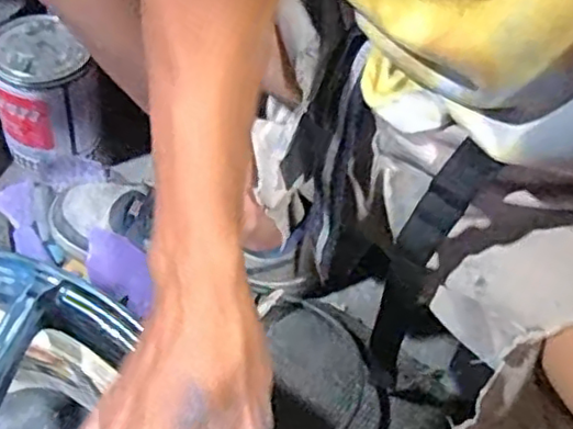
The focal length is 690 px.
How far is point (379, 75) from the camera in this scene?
388mm

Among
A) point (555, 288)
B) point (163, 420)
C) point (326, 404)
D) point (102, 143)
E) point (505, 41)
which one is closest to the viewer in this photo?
point (505, 41)

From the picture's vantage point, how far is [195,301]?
333 millimetres

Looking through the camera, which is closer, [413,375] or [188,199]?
[188,199]

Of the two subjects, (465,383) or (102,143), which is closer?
(465,383)

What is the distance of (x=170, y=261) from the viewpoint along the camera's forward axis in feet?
1.121

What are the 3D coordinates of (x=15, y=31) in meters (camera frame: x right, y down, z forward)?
(-0.270, -0.182, 0.685)

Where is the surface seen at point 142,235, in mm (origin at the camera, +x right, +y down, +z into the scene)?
(-138, 20, 651)

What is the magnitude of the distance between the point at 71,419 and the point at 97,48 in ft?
1.051

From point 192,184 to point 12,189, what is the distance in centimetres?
44.5

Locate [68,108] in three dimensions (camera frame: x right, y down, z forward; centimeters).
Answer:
(-21.9, -10.7, 68.9)

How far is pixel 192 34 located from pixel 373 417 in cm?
40.8

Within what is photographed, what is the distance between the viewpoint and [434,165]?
1.272 ft

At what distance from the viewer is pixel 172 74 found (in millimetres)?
344

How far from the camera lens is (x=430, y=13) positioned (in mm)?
330

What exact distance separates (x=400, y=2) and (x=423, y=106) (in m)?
0.053

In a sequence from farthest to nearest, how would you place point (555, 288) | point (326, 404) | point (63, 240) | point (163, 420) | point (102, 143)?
point (102, 143) → point (63, 240) → point (326, 404) → point (555, 288) → point (163, 420)

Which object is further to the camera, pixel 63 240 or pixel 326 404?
pixel 63 240

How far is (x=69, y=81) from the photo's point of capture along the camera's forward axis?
2.202 feet

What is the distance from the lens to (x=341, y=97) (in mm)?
433

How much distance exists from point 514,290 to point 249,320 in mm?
151

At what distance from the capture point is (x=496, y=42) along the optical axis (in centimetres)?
28.7

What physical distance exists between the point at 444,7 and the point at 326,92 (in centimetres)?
14.1
